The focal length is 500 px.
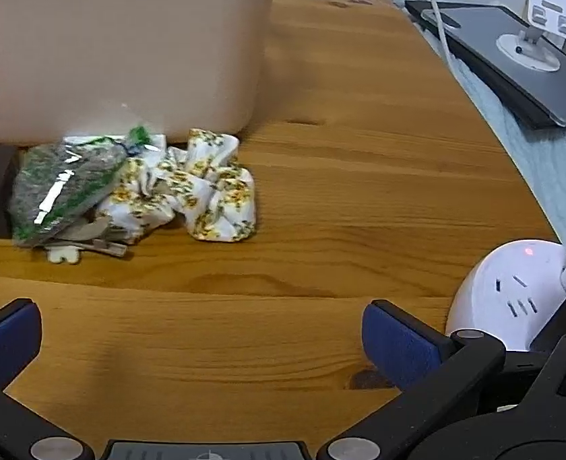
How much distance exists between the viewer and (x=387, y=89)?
0.390 m

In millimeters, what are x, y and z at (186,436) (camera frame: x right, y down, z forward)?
(-34, 77, 175)

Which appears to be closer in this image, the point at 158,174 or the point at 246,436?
the point at 246,436

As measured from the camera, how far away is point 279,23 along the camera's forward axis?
0.460 meters

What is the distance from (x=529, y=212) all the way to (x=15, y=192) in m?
0.299

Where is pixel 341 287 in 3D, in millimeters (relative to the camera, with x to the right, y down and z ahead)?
(28, 27, 239)

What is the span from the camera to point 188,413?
18.1 cm

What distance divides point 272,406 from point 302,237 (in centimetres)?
9.6

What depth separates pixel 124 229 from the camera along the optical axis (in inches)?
8.95

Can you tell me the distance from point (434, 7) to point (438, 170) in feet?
1.251

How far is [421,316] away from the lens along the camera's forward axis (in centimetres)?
23.2

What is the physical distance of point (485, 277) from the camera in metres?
0.212

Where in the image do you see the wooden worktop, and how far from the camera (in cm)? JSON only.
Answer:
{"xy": [346, 199], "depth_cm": 28.5}

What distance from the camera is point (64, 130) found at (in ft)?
0.858

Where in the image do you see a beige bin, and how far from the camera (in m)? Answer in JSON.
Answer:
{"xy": [50, 51], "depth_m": 0.222}

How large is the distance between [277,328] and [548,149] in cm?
48.3

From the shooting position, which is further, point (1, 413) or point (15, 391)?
point (15, 391)

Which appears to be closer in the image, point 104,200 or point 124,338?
point 124,338

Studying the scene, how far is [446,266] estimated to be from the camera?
25.8 cm
